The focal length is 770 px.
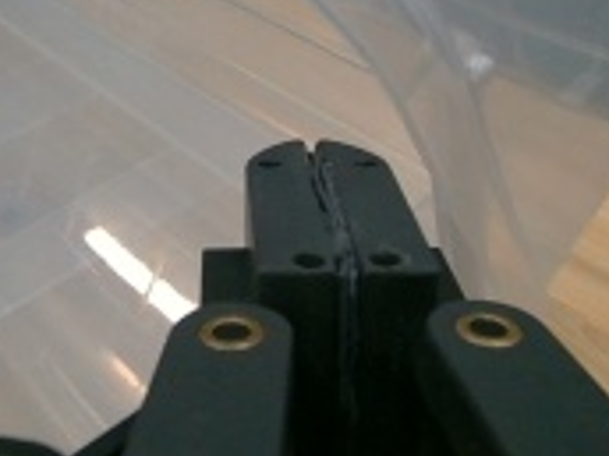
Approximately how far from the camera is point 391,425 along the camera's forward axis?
87 millimetres

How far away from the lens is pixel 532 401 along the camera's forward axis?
6.6 cm

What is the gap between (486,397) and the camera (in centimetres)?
6.6

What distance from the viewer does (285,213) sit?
9.5 centimetres

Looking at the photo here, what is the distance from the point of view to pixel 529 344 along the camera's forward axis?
0.073 meters

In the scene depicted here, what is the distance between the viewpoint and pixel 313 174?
116mm

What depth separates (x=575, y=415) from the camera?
2.52 inches
